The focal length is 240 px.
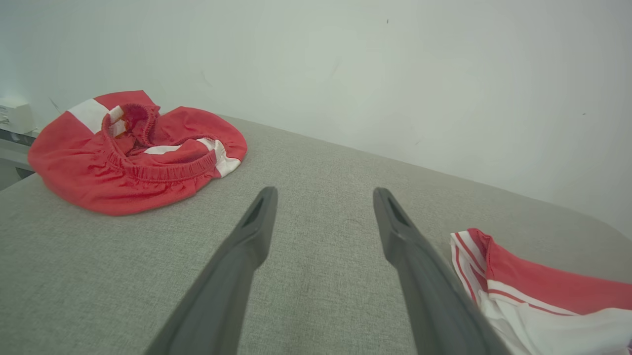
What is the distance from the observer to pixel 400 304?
206mm

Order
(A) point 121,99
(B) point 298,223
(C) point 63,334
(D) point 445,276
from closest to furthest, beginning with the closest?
(D) point 445,276
(C) point 63,334
(B) point 298,223
(A) point 121,99

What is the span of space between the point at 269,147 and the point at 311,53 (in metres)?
0.313

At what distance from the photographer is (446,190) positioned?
401mm

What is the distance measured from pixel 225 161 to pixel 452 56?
567 mm

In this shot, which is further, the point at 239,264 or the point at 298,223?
the point at 298,223

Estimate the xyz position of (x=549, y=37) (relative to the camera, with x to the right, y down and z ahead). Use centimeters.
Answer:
(53.5, -34.3, 50.6)

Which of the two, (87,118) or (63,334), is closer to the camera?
(63,334)

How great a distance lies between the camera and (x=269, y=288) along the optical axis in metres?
0.194

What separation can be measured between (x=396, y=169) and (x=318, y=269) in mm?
274

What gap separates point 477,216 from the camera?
34.7cm

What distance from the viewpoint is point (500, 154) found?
25.56 inches

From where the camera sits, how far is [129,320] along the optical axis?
0.157m

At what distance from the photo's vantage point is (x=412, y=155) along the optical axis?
66.6cm

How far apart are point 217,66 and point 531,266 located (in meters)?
0.691

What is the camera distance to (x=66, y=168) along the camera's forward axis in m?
0.217

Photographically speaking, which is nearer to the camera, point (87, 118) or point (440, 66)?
point (87, 118)

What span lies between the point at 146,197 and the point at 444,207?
1.225 feet

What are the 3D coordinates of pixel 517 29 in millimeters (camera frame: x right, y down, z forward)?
(453, -355, 505)

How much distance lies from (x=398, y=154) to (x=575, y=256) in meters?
0.421

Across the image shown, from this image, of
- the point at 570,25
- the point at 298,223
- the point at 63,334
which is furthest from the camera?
the point at 570,25

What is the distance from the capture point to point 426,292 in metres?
0.065

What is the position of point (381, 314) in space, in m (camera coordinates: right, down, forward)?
(0.055, 0.107, 0.197)
